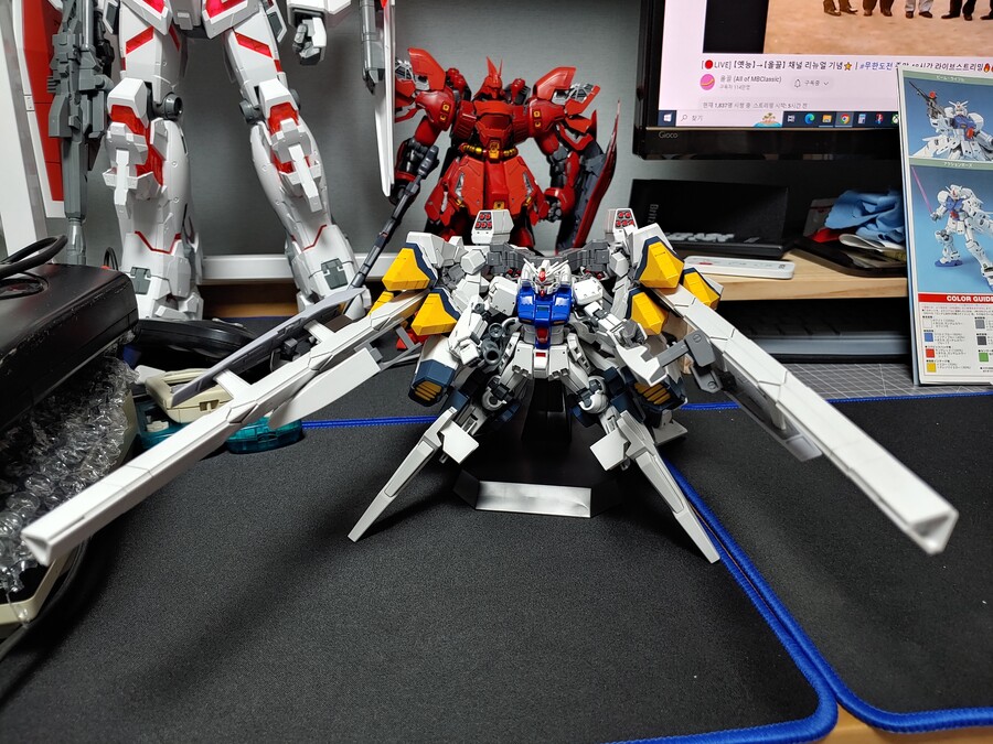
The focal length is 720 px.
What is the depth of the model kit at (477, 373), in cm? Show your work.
Opposite edges: (23, 531), (954, 531)
Actual span ≈ 46.7 cm
Span in pixels = 954 - 23 = 931 px
Distance from the camera = focal length × actual span / span in pixels = 720 × 46.7 / 931 = 36.1 cm
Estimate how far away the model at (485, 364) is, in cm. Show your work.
Opposite edges: (23, 528), (958, 523)
Actual span ≈ 47.0 cm
Span in pixels = √((958 - 23)² + (528 - 523)²) = 935 px
Distance from the camera = focal length × actual span / span in pixels = 720 × 47.0 / 935 = 36.2 cm
